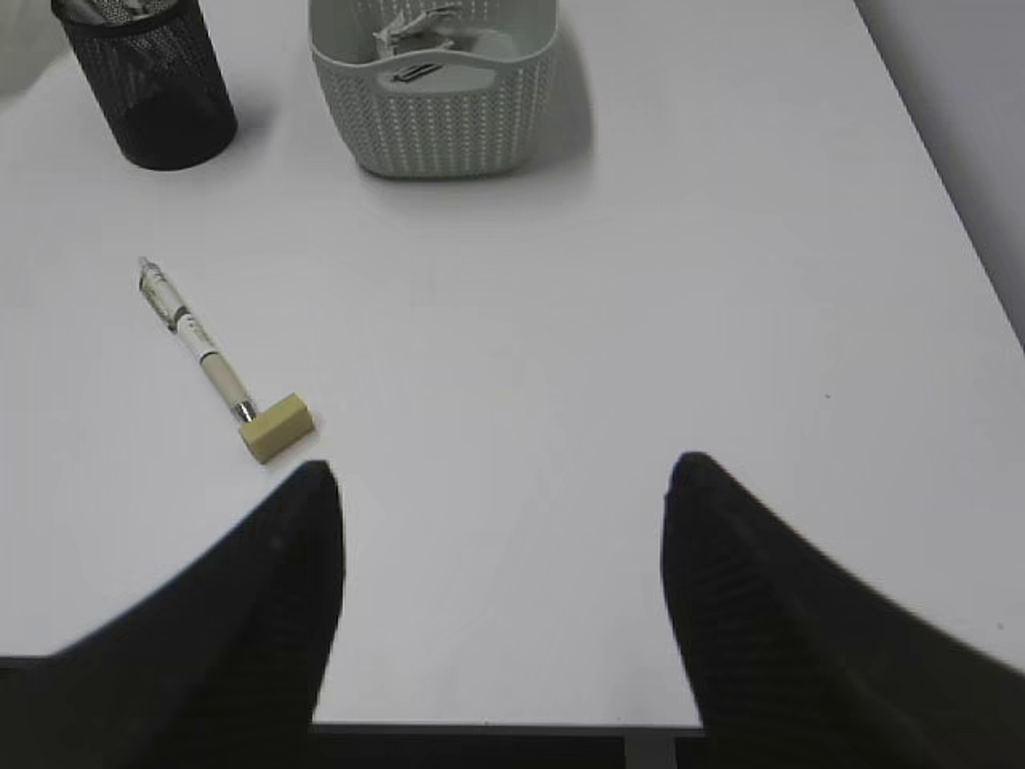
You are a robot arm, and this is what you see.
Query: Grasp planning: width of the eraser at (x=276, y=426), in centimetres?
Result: 2.1 cm
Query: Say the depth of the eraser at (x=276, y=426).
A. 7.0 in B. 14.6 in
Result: B. 14.6 in
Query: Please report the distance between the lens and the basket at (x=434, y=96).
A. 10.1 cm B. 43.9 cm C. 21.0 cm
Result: B. 43.9 cm
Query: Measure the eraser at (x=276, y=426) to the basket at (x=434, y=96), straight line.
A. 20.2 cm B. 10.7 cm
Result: A. 20.2 cm
